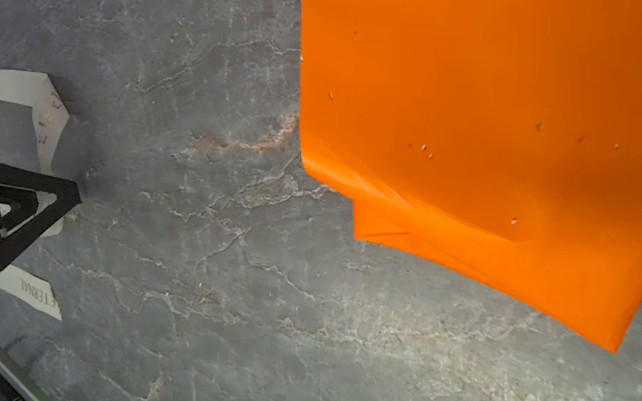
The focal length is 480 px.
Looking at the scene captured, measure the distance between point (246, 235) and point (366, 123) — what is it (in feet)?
0.455

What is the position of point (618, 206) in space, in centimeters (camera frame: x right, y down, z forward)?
(8.6, 0.2, 13.3)

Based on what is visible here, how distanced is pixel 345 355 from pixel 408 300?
4.7 centimetres

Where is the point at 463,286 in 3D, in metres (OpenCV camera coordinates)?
(0.061, 0.034, 0.203)

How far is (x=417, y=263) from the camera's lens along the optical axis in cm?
21.5

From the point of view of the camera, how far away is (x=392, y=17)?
15.5 cm

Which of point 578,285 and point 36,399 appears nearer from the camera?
point 578,285

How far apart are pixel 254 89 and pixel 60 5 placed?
20.7cm

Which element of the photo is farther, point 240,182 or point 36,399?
point 36,399

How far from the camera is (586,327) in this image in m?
0.151

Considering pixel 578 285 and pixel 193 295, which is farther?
pixel 193 295

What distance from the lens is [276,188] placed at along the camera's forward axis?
0.261 metres

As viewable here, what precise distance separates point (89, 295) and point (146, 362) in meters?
0.075

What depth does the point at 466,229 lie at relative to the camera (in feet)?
0.494

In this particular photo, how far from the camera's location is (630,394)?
169mm

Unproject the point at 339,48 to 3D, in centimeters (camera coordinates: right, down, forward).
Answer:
(0.7, -4.8, 16.0)

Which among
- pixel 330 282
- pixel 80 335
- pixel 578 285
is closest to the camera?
pixel 578 285

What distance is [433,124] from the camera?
0.494 ft

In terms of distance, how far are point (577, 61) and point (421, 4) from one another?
0.165 ft

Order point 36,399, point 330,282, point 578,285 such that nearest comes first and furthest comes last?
point 578,285, point 330,282, point 36,399

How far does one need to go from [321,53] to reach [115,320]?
0.280 metres

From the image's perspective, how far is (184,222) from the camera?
1.016 ft

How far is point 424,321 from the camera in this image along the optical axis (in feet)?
0.709
